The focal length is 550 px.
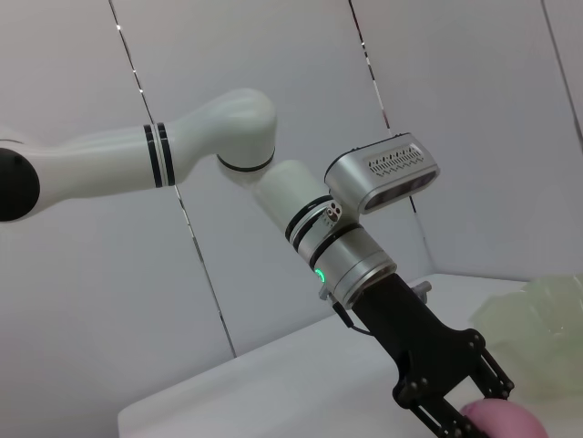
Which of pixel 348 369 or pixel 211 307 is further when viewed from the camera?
pixel 211 307

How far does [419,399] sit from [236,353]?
1.936ft

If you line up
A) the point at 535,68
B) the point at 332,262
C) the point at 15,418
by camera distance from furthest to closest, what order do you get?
the point at 15,418 > the point at 535,68 > the point at 332,262

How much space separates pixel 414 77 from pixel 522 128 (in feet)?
0.731

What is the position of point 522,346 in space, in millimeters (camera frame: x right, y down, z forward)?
(229, 129, 568)

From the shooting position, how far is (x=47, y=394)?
0.853m

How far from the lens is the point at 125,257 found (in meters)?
0.886

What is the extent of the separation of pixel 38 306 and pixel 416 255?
2.131ft

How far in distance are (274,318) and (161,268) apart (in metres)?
0.212

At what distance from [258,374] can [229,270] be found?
0.673 feet

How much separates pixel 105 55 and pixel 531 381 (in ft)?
2.457

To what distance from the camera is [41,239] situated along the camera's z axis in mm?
850

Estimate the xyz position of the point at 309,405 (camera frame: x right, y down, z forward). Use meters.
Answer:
(0.013, 0.211, 0.633)

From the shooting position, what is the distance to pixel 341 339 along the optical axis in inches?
32.83

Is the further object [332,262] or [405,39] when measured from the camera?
[405,39]

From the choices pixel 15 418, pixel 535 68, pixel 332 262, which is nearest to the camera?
pixel 332 262

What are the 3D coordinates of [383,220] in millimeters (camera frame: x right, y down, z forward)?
(157, 0, 1015)

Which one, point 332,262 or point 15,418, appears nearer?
point 332,262

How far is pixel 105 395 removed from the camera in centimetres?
87.8

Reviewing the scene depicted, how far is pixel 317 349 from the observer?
2.692 feet

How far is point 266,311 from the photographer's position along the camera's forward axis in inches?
37.72

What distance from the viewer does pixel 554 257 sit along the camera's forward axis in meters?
0.759

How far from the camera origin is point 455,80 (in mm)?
808
